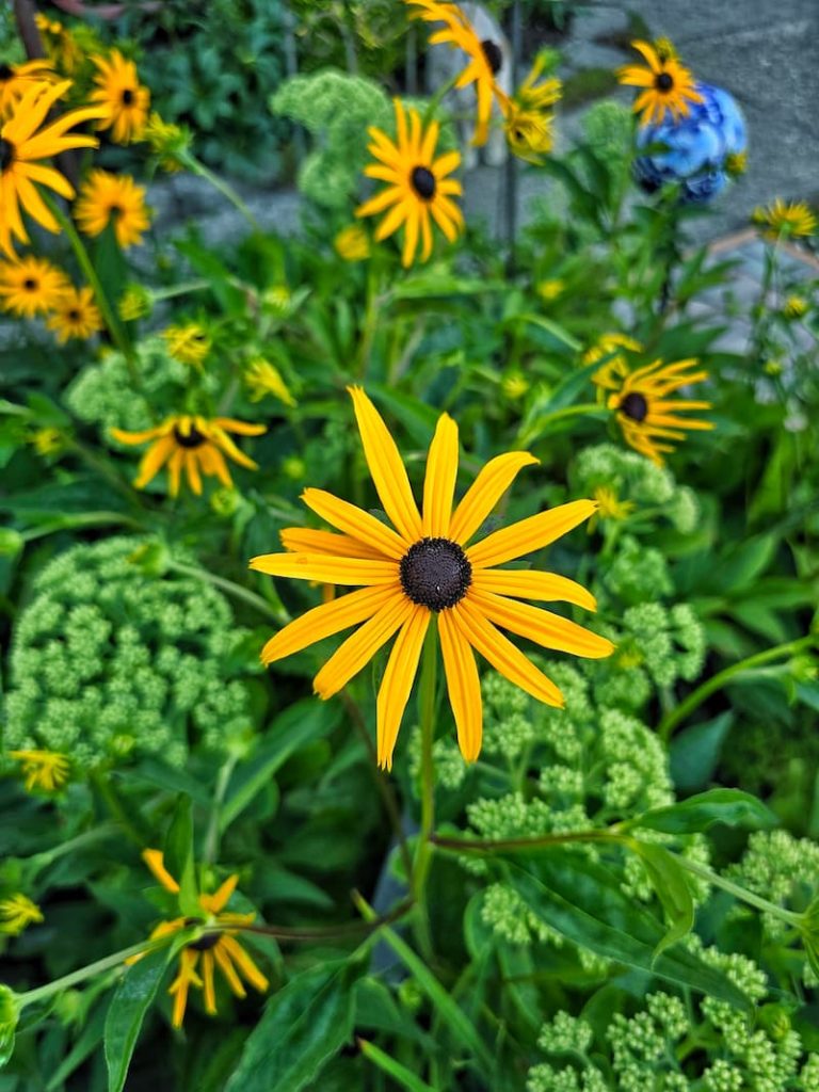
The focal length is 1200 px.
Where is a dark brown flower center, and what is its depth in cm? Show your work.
Pixel: (435, 574)
Endpoints: (418, 541), (453, 605)
Size in the image = √((453 − 418)² + (605 − 541)²) = 73 px
Real size ≈ 1.7 cm
Distance from the camera = focal length × real size / size in the image = 1200 × 1.7 / 73 = 27.9 cm
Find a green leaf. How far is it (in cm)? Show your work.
Pixel: (708, 813)
Endpoints: (623, 824), (768, 808)
Size in the image = √((768 − 623)² + (824 − 808)²) = 146 px
Real size ≈ 3.6 cm
Distance from the camera = focal length × real size / size in the image = 1200 × 3.6 / 146 = 29.6 cm
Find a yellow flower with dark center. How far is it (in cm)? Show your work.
Pixel: (430, 583)
Endpoints: (289, 528), (604, 655)
Size in the image = √((604 − 289)² + (655 − 528)²) = 340 px
Real size ≈ 8.1 cm
Distance from the camera = focal length × real size / size in the image = 1200 × 8.1 / 340 = 28.6 cm
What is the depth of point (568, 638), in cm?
27.6
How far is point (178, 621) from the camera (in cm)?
41.4
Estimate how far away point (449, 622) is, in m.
0.287
